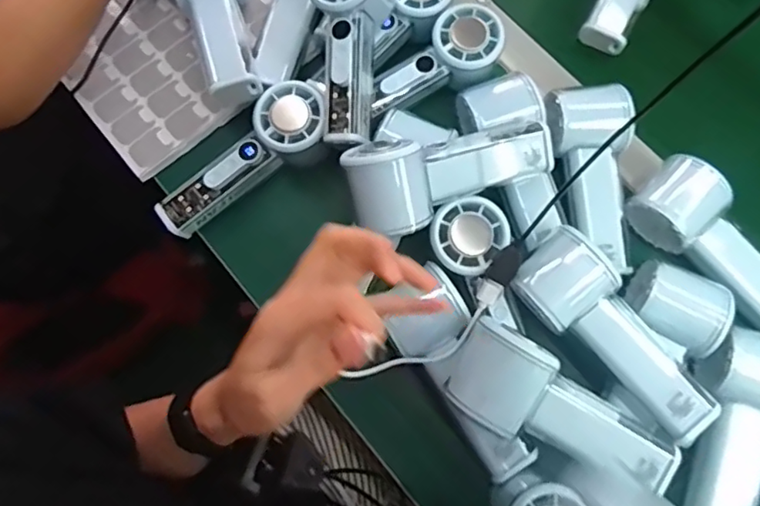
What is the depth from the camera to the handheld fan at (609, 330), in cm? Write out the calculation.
Edges: (535, 250), (709, 425)
Actual size across the line of sight: about 17.0 cm
Size in pixels = sqrt((709 - 535)^2 + (425 - 250)^2) = 247 px
Focal length: about 570 px
Distance from the camera = focal length * actual size / size in pixels = 570 * 17.0 / 247 = 39.2 cm
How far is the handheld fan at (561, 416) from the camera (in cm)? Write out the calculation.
Edges: (456, 353), (667, 489)
Actual size across the line of sight: about 16.2 cm
Size in pixels = sqrt((667 - 456)^2 + (489 - 353)^2) = 251 px
Distance from the camera = focal length * actual size / size in pixels = 570 * 16.2 / 251 = 36.8 cm
